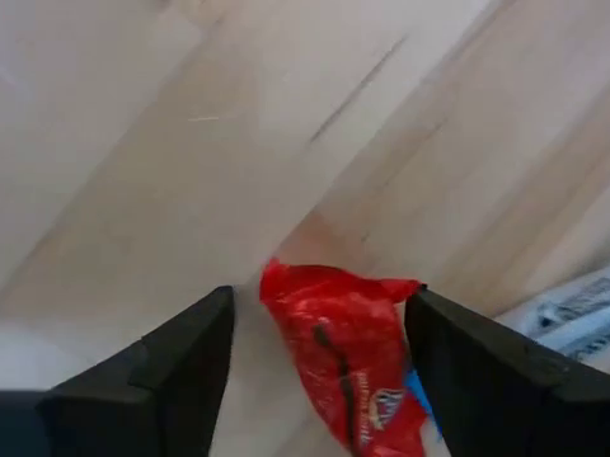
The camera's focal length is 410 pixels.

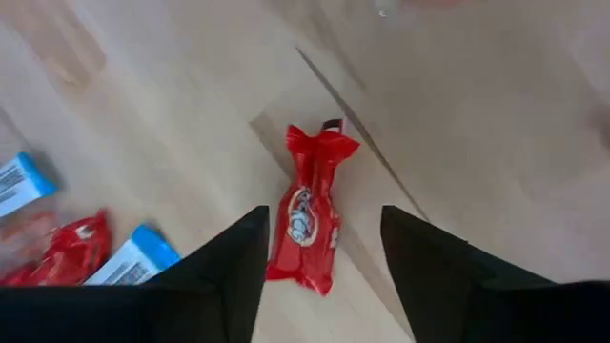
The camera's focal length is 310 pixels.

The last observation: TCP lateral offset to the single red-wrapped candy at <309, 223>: Left by 0.8 centimetres.
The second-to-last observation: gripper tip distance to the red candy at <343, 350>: 1.9 centimetres.
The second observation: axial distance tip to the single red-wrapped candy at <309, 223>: 3.5 centimetres.
